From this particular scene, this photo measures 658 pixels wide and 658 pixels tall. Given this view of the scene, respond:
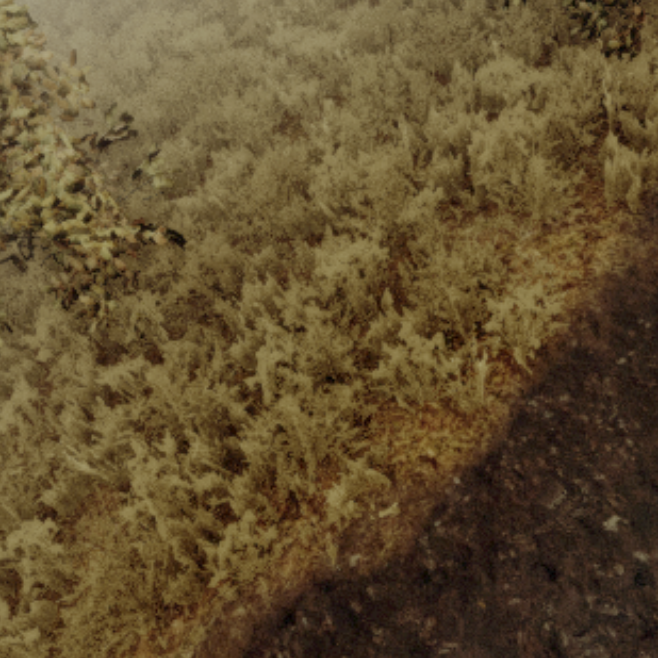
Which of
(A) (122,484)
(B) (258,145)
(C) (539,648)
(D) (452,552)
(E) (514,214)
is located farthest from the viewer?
(B) (258,145)

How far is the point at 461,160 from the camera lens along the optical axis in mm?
5026

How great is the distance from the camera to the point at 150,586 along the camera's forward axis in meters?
3.81

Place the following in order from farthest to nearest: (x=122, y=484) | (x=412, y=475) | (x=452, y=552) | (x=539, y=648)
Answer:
(x=122, y=484) → (x=412, y=475) → (x=452, y=552) → (x=539, y=648)

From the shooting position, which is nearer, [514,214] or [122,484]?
[122,484]

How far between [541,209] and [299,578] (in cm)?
277

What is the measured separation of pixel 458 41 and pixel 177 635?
482cm

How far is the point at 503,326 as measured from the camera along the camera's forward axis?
4432 millimetres

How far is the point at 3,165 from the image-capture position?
170 inches

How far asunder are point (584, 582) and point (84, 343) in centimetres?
337

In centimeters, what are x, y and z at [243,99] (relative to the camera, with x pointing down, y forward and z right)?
(-229, 644, -84)

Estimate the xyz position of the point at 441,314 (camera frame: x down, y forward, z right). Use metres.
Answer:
(-0.12, 4.26, 0.64)

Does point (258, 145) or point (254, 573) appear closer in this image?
point (254, 573)

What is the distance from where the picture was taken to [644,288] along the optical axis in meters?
4.34

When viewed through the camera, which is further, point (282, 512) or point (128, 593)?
point (282, 512)

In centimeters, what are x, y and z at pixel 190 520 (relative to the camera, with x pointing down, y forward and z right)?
(109, 420, -84)

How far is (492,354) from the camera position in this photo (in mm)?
4341

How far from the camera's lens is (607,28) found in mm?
5333

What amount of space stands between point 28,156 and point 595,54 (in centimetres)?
426

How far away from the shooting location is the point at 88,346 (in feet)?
16.6

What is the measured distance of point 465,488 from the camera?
395 cm

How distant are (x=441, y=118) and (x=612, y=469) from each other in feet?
8.86

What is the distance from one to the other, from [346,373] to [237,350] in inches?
28.5
